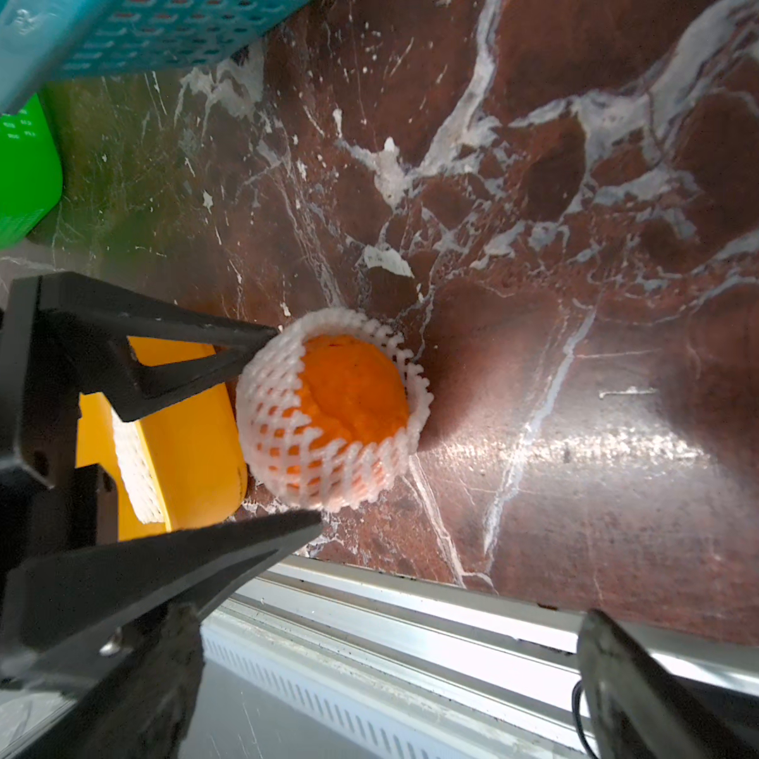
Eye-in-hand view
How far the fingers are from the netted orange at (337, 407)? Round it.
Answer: About 7 cm.
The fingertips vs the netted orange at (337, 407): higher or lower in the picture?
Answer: Lower.
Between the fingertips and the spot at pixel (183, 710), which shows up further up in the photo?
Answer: The fingertips.
